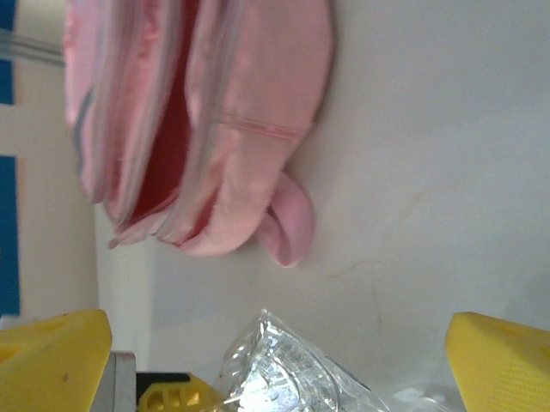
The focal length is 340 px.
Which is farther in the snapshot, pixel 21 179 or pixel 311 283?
pixel 21 179

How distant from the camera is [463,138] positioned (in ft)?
0.537

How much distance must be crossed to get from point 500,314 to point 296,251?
12.7 centimetres

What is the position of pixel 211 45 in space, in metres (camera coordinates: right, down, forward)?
(-0.036, -0.093, 0.195)

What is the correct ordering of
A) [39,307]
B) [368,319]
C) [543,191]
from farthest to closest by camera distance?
1. [39,307]
2. [368,319]
3. [543,191]

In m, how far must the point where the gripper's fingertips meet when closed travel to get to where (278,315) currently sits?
0.183

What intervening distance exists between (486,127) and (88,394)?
18.4cm

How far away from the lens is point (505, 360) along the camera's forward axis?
7.1 cm

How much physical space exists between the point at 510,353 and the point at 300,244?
17.4cm

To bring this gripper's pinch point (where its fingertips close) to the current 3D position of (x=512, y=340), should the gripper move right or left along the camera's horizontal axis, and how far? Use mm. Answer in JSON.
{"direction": "right", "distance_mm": 51}

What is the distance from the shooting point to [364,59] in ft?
0.675

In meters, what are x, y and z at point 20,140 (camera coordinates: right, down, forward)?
(-0.528, -0.137, 0.698)

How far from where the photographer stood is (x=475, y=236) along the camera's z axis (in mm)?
160

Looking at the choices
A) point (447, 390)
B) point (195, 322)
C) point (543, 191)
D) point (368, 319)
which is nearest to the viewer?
point (543, 191)

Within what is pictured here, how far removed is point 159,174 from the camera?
0.929 ft

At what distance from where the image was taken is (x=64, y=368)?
76 millimetres

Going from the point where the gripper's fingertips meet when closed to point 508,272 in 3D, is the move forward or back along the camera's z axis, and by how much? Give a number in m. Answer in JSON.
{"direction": "forward", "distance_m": 0.056}

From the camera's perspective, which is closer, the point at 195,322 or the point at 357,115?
the point at 357,115

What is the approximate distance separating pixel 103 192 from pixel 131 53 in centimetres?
12.3

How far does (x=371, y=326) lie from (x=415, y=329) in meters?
0.028

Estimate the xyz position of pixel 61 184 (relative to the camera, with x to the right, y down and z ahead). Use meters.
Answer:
(-0.464, -0.046, 0.734)

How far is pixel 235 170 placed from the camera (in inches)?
8.44

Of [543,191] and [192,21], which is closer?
[543,191]

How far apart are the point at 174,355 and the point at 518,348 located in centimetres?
42.2

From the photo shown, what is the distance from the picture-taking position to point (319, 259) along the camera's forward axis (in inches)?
9.31

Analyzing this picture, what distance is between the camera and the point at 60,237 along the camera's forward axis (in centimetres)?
71.9

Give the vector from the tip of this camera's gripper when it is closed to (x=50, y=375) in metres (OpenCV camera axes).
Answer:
(-0.049, 0.003, -0.023)
